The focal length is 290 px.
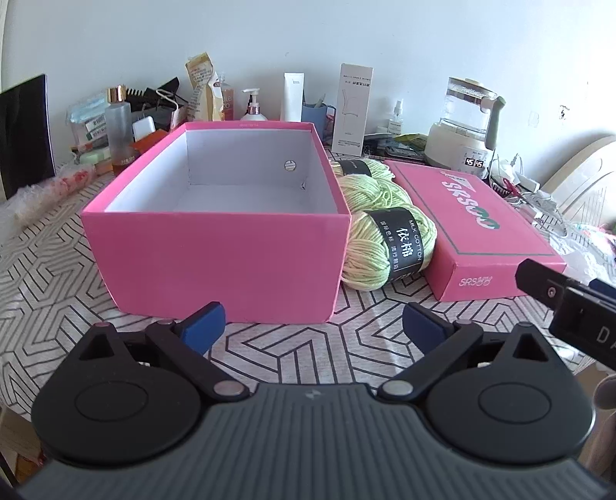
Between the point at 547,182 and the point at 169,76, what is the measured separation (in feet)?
4.343

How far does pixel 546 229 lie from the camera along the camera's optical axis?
17.06 inches

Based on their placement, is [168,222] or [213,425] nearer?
[213,425]

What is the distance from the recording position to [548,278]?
11.9cm

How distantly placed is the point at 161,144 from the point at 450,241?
1.180ft

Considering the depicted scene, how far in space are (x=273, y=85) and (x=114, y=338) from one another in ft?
2.292

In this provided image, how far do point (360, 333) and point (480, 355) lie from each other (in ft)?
0.538

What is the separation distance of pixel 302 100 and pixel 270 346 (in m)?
0.530

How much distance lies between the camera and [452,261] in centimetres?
25.5

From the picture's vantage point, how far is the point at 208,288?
8.19 inches

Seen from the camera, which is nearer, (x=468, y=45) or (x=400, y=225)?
(x=400, y=225)

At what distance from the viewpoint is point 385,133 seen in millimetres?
698

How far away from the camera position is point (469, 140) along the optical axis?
0.538 metres

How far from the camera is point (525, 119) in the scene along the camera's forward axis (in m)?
0.718

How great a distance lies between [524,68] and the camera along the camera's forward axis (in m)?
0.614

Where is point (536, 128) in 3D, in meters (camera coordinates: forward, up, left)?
(0.738, 0.398, -0.803)

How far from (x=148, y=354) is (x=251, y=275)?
0.413 feet

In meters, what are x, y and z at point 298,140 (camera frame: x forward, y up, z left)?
(0.423, 0.152, 0.022)

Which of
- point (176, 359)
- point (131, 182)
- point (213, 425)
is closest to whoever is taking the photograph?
point (213, 425)

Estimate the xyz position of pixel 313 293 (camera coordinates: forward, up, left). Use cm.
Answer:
(22.1, -4.2, -0.1)

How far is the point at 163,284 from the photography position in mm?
203

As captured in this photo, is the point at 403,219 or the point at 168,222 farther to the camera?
the point at 403,219

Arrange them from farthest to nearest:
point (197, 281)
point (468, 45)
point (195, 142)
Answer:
point (468, 45) > point (195, 142) > point (197, 281)
